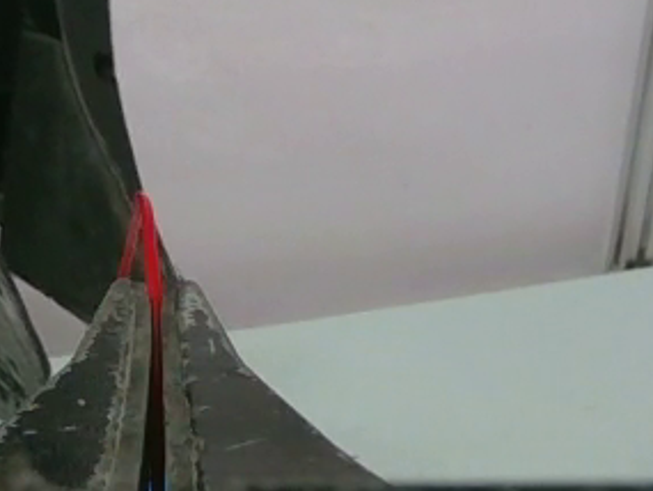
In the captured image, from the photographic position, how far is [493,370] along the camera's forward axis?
2.547 ft

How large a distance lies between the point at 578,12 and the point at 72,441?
0.831m

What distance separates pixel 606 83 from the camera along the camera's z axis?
897 mm

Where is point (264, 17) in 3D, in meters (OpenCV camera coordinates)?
(-0.050, -0.177, 0.758)

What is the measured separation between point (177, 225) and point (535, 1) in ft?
1.138

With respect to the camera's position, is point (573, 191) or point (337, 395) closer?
point (337, 395)

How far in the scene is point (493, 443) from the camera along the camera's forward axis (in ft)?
2.293

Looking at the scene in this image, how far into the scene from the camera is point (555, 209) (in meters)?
0.940

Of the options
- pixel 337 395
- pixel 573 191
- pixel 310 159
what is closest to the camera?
pixel 337 395

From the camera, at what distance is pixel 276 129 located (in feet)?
2.641

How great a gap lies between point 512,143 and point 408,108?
108mm

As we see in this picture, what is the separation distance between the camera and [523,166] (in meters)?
0.906

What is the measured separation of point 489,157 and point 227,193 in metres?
0.235

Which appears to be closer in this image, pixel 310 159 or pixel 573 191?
pixel 310 159

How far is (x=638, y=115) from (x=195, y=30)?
41.0cm

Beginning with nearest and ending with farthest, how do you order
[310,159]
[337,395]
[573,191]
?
1. [337,395]
2. [310,159]
3. [573,191]

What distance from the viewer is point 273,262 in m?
0.862

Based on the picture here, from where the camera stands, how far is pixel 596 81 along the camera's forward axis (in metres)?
0.892

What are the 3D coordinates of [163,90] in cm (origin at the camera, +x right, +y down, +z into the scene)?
(-12.9, -12.1, 75.5)

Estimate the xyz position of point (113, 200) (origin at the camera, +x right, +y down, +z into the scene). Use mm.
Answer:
(-53, -11, 239)

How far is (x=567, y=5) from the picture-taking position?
2.782 feet

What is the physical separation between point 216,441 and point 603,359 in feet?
2.451
